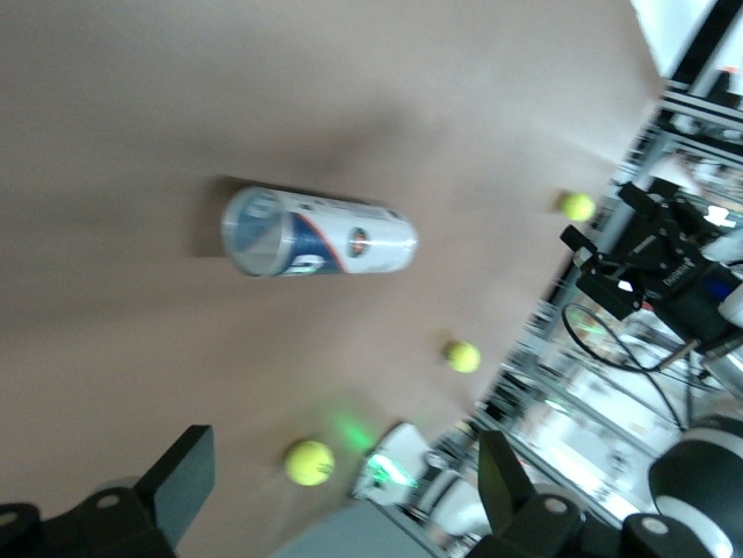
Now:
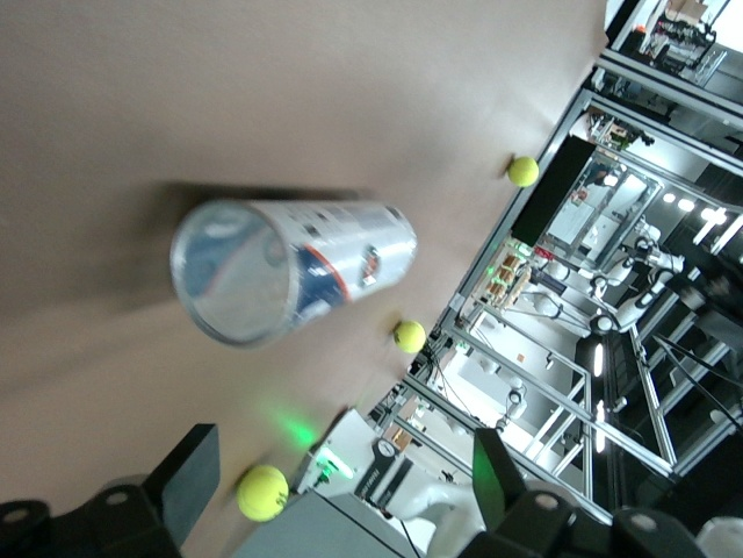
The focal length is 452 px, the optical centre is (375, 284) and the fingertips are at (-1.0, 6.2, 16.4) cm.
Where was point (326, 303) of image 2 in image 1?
[318, 261]
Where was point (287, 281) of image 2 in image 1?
[280, 235]
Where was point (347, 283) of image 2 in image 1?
[336, 250]
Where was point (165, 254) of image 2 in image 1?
[218, 218]
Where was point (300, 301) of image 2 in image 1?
[293, 251]
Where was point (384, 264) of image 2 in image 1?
[377, 248]
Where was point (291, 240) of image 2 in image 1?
[287, 209]
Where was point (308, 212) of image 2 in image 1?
[309, 199]
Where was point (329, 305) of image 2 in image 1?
[322, 265]
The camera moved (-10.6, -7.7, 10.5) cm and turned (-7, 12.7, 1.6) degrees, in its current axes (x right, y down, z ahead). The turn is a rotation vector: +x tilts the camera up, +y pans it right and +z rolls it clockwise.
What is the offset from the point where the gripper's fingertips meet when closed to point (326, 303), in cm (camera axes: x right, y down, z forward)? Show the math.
Match in image 1: (318, 261)
Lens distortion: small
Without the rotation = (318, 261) rotated by (7, -12.7, -1.6) degrees = (208, 205)
Parallax in x = 208 − 326 = -118 px
Pixels from centre = 208 − 375 = -167 px
Depth = (focal length × move right − pixels from centre × move ahead) / parallax = (452 × (-10.6) − (-167) × 10.5) / (-118) = (-4791.2 − (-1753.5)) / (-118) = -3037.7 / (-118) = 25.7 cm
Right of the camera = (x − centre x) × depth / focal length = (326 − 375) × 25.7 / 452 = -2.8 cm
Down from the camera = (y − centre y) × depth / focal length = (303 − 284) × 25.7 / 452 = 1.1 cm
Offset = (right, down, depth) − fingertips = (-2.8, 1.1, 25.7) − (-1.0, 6.2, 16.4) = (-1.8, -5.1, 9.3) cm
Between the fingers? no
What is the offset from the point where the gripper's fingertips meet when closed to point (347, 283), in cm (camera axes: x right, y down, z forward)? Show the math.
Match in image 1: (336, 250)
Lens distortion: small
Without the rotation = (336, 250) rotated by (7, -12.7, -1.6) degrees = (228, 193)
Parallax in x = 228 − 347 = -119 px
Pixels from centre = 228 − 375 = -147 px
Depth = (focal length × move right − pixels from centre × move ahead) / parallax = (452 × (-10.6) − (-147) × 10.5) / (-119) = (-4791.2 − (-1543.5)) / (-119) = -3247.7 / (-119) = 27.3 cm
Right of the camera = (x − centre x) × depth / focal length = (347 − 375) × 27.3 / 452 = -1.7 cm
Down from the camera = (y − centre y) × depth / focal length = (283 − 284) × 27.3 / 452 = -0.1 cm
Offset = (right, down, depth) − fingertips = (-1.7, -0.1, 27.3) − (-1.0, 6.2, 16.4) = (-0.7, -6.3, 10.9) cm
Between the fingers? no
